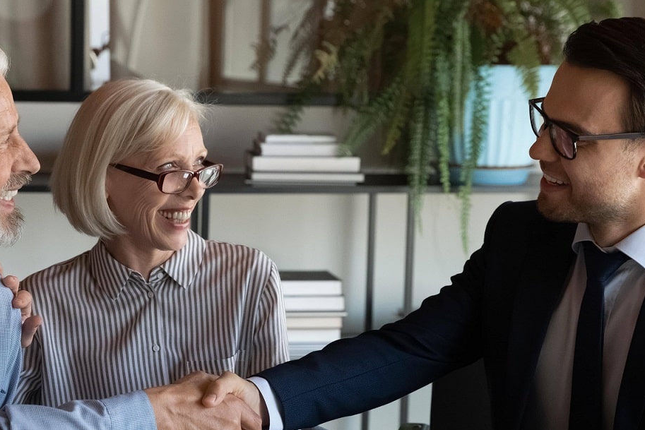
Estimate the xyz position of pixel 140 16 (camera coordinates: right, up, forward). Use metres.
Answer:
(-0.56, 0.61, 3.46)

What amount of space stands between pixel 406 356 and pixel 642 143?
0.58 metres

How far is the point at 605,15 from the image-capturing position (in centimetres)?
335

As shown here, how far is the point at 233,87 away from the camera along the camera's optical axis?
352 centimetres

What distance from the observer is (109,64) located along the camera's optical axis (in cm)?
344

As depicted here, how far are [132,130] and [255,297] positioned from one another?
0.39m

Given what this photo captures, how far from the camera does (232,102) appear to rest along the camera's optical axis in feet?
11.5

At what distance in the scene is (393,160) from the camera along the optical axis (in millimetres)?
3636

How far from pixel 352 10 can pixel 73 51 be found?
861 mm

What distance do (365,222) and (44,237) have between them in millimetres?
1016

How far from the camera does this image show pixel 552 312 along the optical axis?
1.98m

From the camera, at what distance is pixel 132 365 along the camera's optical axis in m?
2.05

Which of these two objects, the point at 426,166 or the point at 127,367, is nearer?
the point at 127,367

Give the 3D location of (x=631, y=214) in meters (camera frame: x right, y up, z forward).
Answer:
(0.52, 0.00, 1.92)

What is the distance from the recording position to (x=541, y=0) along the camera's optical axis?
3.21m

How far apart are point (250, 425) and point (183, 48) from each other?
1.84m

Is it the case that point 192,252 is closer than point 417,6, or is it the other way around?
point 192,252

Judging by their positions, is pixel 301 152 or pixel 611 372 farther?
pixel 301 152

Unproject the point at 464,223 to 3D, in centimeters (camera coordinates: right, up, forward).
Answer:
(42, -3, 330)

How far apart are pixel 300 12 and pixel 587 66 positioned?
1.76 m

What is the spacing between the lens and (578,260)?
2.03 metres
